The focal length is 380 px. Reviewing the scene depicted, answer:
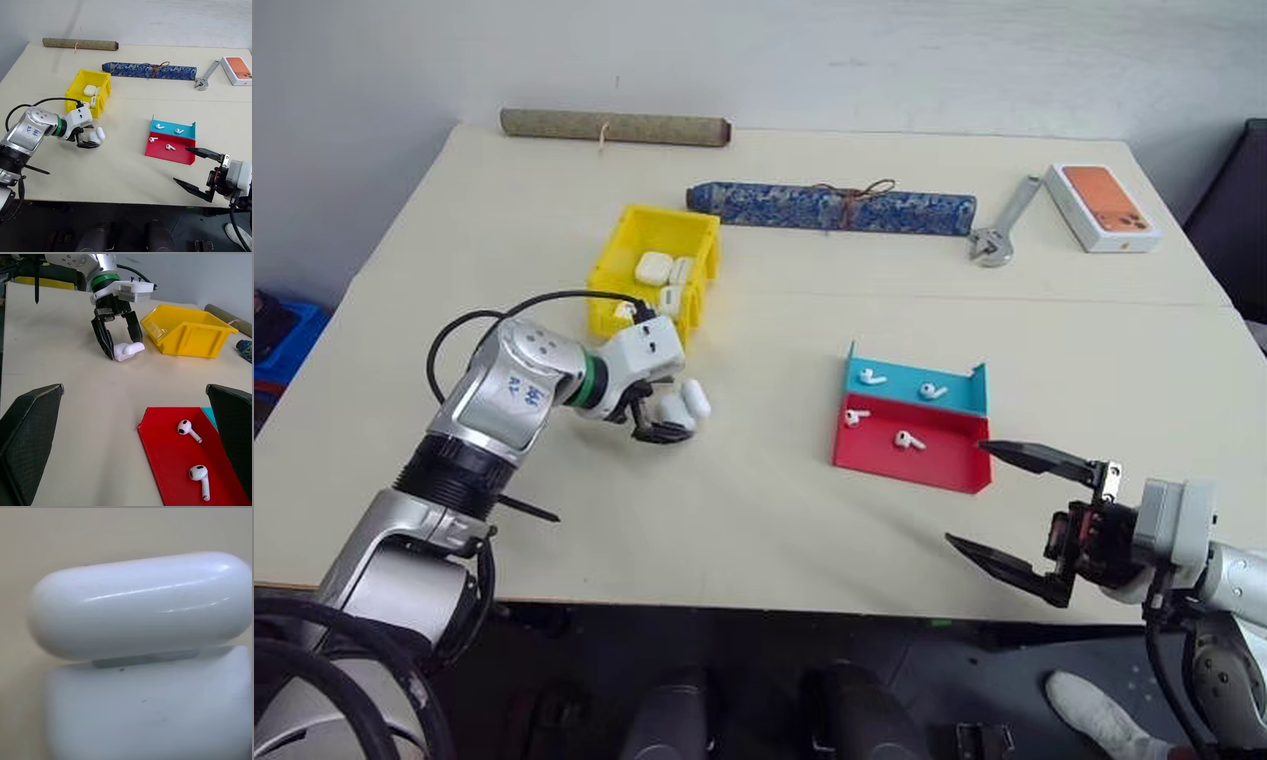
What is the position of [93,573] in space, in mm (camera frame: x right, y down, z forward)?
(-7, -13, 82)

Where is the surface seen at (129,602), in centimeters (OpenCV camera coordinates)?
(0.0, -0.6, 7.9)

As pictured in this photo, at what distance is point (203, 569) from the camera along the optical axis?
83mm

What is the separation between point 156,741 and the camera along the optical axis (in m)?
0.085

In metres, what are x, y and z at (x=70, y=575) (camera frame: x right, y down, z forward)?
(-0.012, -0.012, 0.081)

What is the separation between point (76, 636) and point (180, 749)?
0.034 metres

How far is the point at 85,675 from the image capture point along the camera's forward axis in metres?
0.088

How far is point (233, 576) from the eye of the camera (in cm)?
8.4

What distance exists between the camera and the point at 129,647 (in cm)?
8.2

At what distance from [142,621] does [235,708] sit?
0.097ft

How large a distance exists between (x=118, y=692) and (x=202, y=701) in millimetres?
19

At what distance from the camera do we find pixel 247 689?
0.090 m

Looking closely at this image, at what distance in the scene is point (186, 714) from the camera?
8.7cm

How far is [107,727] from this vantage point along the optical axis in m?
0.086

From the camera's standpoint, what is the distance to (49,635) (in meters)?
0.079

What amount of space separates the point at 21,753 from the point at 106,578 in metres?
0.056
